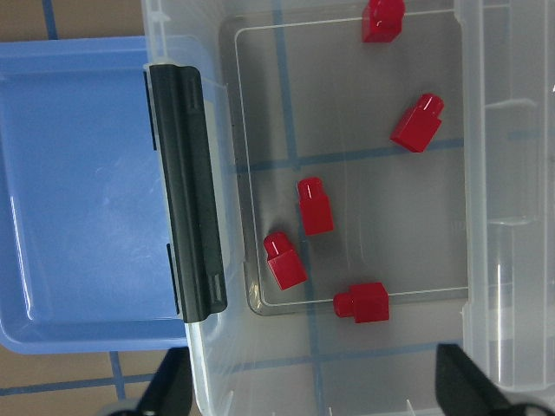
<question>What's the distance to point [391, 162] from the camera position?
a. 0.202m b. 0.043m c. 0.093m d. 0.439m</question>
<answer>d.</answer>
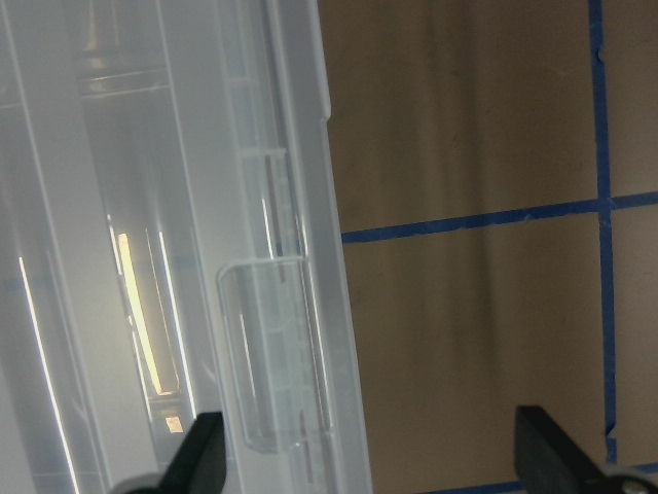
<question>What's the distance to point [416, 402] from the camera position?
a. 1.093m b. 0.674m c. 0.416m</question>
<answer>c.</answer>
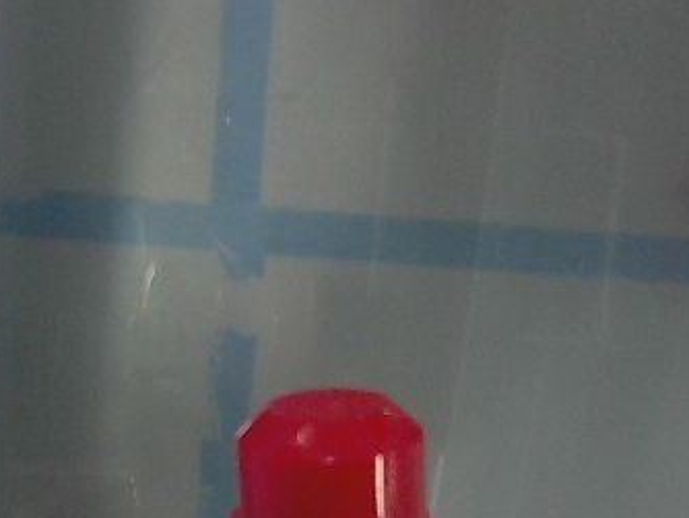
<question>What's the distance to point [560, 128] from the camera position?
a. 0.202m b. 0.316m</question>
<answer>a.</answer>
